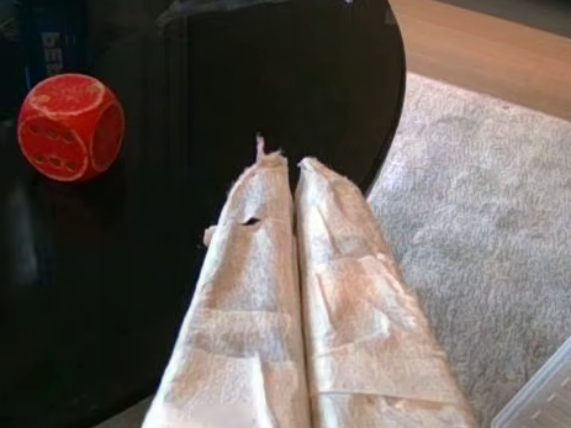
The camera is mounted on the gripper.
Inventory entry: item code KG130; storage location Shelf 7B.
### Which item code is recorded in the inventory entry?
The recorded item code is KG130.

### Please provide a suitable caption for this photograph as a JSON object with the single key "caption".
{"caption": "Two tape-wrapped gripper fingers extend over a round black table holding a red die, with a pale carpet beside it."}

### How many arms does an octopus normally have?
An octopus normally has eight arms.

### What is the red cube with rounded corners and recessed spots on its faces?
A die

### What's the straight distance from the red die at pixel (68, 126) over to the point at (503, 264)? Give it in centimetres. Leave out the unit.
78.8

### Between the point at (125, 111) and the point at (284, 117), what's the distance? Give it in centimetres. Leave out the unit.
10.9

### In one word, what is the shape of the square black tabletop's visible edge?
Curved

